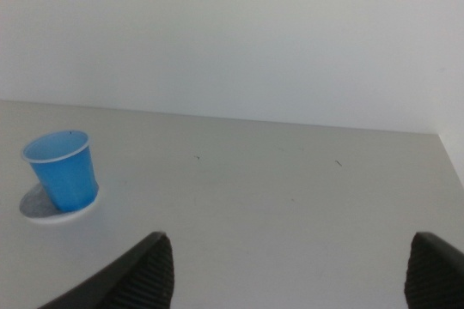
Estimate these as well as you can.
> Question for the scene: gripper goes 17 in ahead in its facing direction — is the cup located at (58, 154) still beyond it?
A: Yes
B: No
B
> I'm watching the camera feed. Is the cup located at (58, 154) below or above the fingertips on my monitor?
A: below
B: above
B
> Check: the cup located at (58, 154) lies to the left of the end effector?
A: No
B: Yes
B
